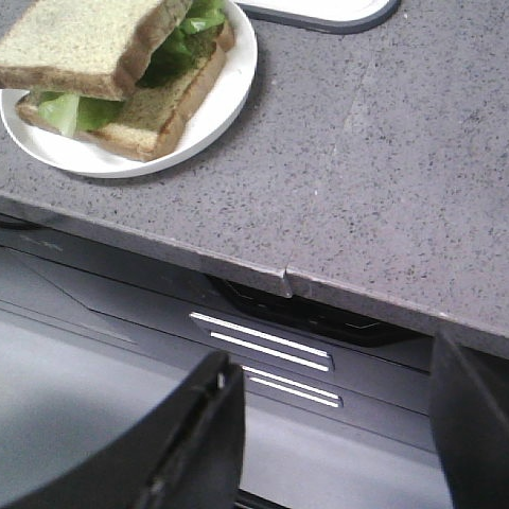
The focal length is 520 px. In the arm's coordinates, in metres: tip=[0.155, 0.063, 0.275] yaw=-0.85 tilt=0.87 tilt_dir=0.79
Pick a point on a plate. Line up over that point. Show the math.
Plate: pixel (80, 158)
Where the gripper would land: (365, 468)
Gap right in the image ≈ -0.181 m
Gap up in the image ≈ 0.197 m
Image right, in the arm's axes = (cos(yaw), sin(yaw)) = (cos(-0.85), sin(-0.85)) = (0.660, -0.751)
Image up, in the arm's axes = (-sin(yaw), cos(yaw)) = (0.751, 0.660)
Move = gap right × image right + gap up × image up = -0.181 × (0.660, -0.751) + 0.197 × (0.751, 0.660) = (0.028, 0.266) m
Target = tip + move = (0.155, 0.063) + (0.028, 0.266) = (0.183, 0.329) m
Length of the move = √(0.028² + 0.266²) = 0.267 m
Lined up before moving (within 0.02 m)? 0.267 ≥ 0.02, so no
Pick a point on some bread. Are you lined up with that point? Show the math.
Bread: pixel (97, 57)
Where the gripper would land: (365, 468)
Gap right in the image ≈ -0.141 m
Gap up in the image ≈ 0.217 m
Image right, in the arm's axes = (cos(yaw), sin(yaw)) = (cos(-0.85), sin(-0.85)) = (0.660, -0.751)
Image up, in the arm's axes = (-sin(yaw), cos(yaw)) = (0.751, 0.660)
Move = gap right × image right + gap up × image up = -0.141 × (0.660, -0.751) + 0.217 × (0.751, 0.660) = (0.070, 0.249) m
Target = tip + move = (0.155, 0.063) + (0.070, 0.249) = (0.225, 0.312) m
Length of the move = √(0.070² + 0.249²) = 0.259 m
Lined up (within 0.02 m)? 0.259 ≥ 0.02, so no
